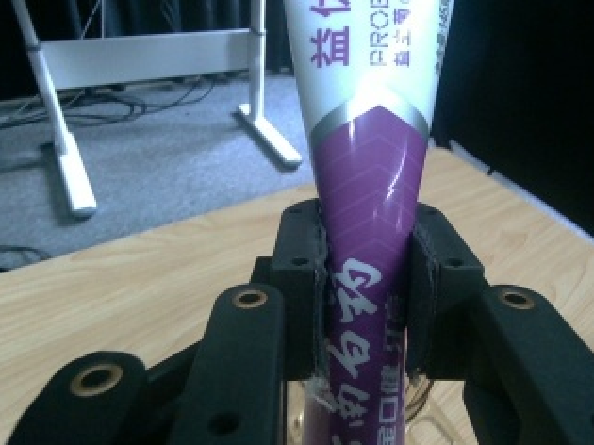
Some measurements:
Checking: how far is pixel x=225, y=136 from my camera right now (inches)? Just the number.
66.6
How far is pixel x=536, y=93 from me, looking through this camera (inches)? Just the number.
45.8
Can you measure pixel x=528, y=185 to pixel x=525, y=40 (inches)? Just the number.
17.1
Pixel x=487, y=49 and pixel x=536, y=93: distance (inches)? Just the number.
8.7
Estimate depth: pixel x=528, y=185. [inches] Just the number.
49.7
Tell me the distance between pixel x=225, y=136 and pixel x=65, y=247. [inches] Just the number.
29.8
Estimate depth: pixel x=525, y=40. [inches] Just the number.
45.3
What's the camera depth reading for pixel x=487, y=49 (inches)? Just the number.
49.7
